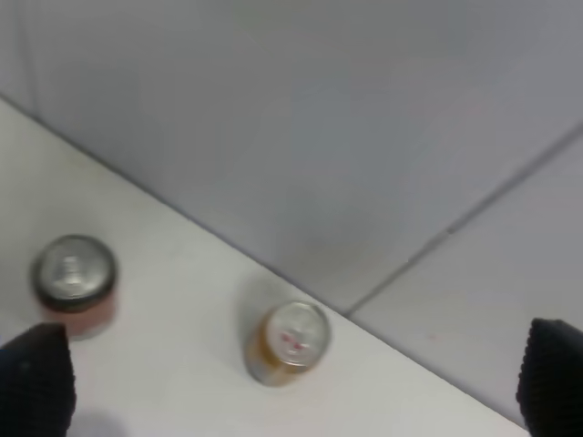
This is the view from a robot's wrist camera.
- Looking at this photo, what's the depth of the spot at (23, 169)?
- 57.8 cm
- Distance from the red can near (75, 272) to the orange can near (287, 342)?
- 17.9 cm
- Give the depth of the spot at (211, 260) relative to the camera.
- 57.6 cm
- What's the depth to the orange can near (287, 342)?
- 46.2 cm
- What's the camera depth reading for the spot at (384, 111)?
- 36.5 cm
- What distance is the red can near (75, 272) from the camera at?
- 43.9 cm
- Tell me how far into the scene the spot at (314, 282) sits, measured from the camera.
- 58.0 cm
